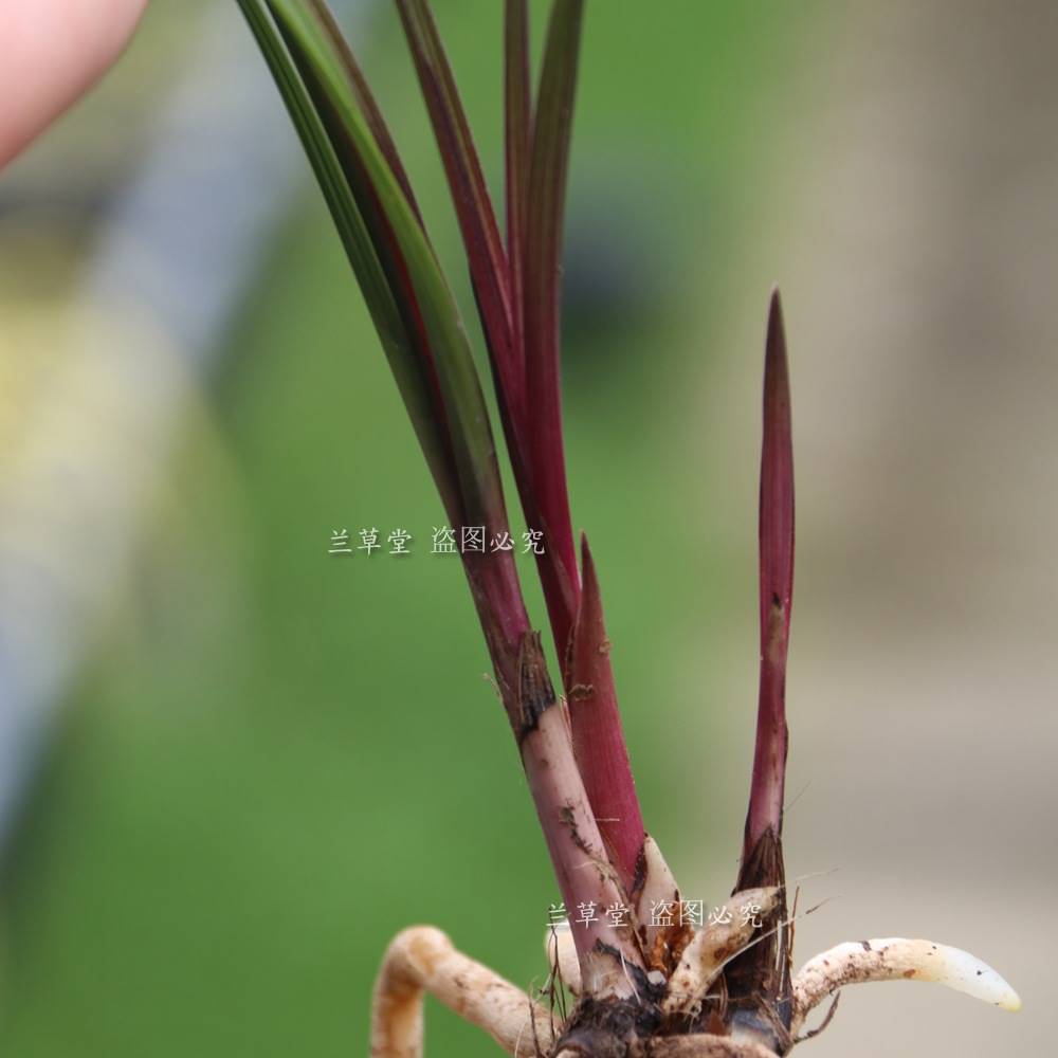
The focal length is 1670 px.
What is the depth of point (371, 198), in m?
0.142
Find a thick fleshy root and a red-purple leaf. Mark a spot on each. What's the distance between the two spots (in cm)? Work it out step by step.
Thick fleshy root: pixel (896, 968), depth ≈ 16.6 cm
Red-purple leaf: pixel (767, 782), depth ≈ 15.3 cm
Gap in the image plane ≈ 2.5 cm
Depth gap = 16.6 − 15.3 = 1.3 cm
Total distance = √(gap in the image plane² + depth gap²) = √(2.5² + 1.3²) = 2.8 cm
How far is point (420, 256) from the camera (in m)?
0.142
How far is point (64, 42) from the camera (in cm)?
16.2
